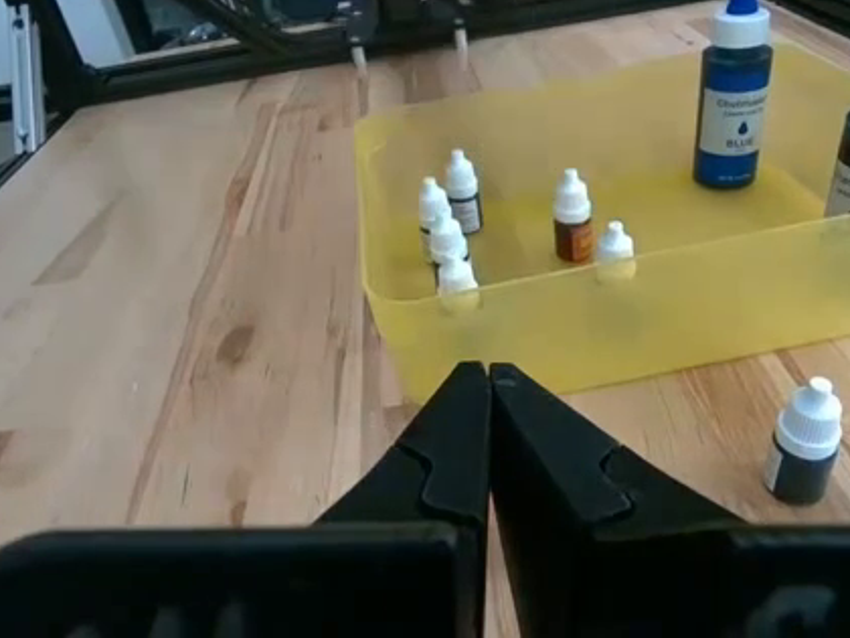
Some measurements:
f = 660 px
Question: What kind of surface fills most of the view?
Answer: A light wooden tabletop

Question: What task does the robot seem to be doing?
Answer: It seems to be sorting small dropper bottles into or out of a container.

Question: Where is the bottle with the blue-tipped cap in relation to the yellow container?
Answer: The bottle with the blue-tipped cap is standing inside the yellow container.

Question: In the gripper's frame, what is the left/right and up/down move toward the taller blue bottle at (735, 90) in cm?
Answer: Right: 15.5 cm and up: 2.5 cm

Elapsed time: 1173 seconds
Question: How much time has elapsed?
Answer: 1173 seconds

